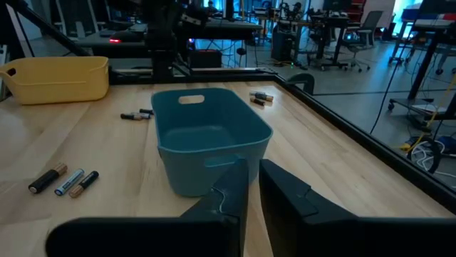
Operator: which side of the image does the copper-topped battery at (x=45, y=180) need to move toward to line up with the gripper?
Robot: right
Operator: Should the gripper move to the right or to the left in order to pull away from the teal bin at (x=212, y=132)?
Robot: right
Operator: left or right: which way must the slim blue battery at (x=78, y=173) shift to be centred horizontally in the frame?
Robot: right
